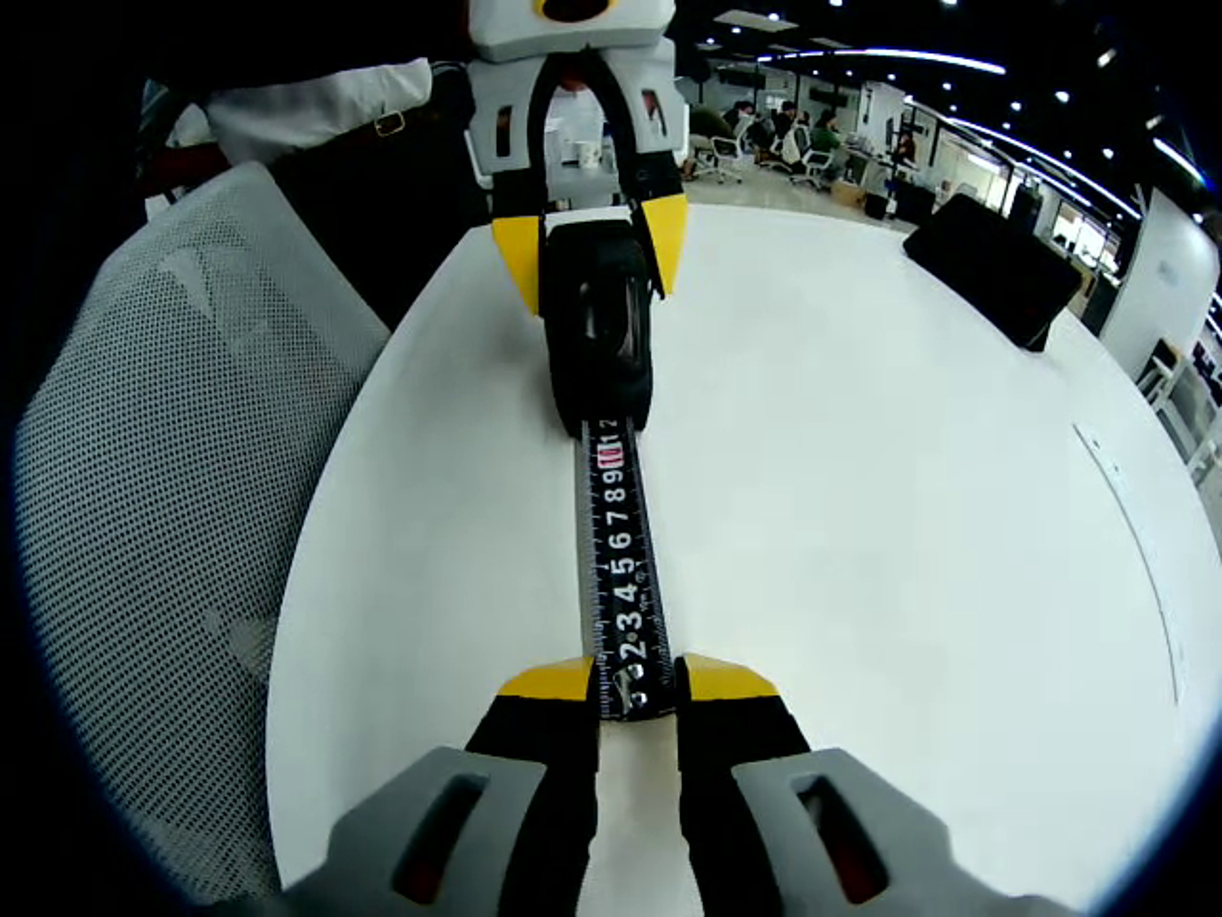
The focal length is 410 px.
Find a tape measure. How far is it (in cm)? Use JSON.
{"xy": [634, 663], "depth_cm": 11.1}
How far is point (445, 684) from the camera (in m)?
0.117
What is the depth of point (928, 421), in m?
0.191
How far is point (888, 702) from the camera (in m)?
0.105
